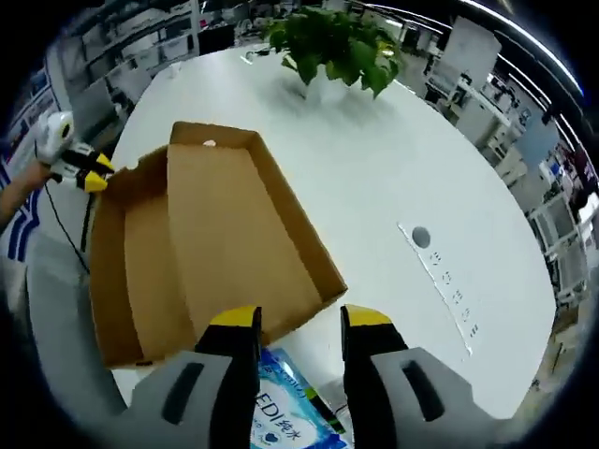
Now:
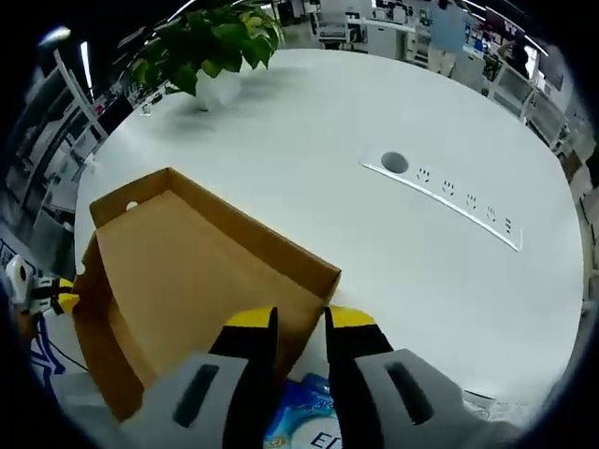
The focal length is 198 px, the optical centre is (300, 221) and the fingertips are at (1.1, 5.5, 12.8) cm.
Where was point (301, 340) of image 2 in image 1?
[296, 323]
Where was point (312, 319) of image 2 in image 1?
[310, 312]
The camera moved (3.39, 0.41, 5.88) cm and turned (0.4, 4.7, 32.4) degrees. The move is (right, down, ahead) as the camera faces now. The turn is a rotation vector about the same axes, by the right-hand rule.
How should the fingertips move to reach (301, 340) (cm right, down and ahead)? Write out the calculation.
Match in image 1: (296, 323)
Lens distortion: too large to triangulate
Depth by eye ~ 13.7 cm
Right of the camera ~ 0.1 cm
Down from the camera ~ 9.5 cm
From the fingertips = (right, down, depth) - fingertips = (0.1, 9.5, 13.7) - (1.1, 5.5, 12.8) = (-1.0, 4.0, 0.9) cm
Between the fingers? no
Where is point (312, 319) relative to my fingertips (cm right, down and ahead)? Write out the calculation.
Match in image 1: (310, 312)
Lens distortion: too large to triangulate
Depth by eye ~ 15.2 cm
Right of the camera ~ 1.0 cm
Down from the camera ~ 8.3 cm
From the fingertips = (right, down, depth) - fingertips = (1.0, 8.3, 15.2) - (1.1, 5.5, 12.8) = (-0.1, 2.8, 2.4) cm
Between the fingers? no
